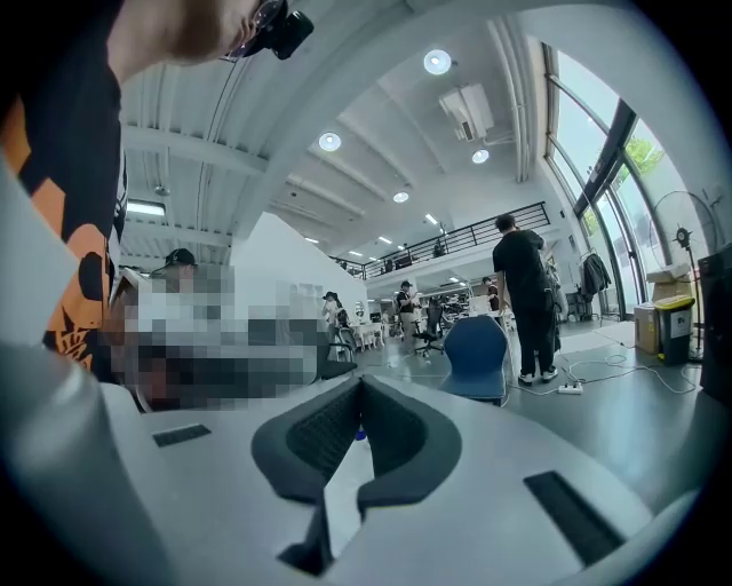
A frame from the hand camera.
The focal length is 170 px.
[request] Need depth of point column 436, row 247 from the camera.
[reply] 618.5 centimetres from the camera.
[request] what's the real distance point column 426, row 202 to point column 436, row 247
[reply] Roughly 189.4 centimetres in a straight line.
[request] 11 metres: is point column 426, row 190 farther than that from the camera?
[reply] No
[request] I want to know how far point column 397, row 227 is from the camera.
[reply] Close to 710.1 centimetres.
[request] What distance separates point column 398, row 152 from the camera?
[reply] It's about 463.8 centimetres away.
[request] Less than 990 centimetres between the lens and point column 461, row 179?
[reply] Yes
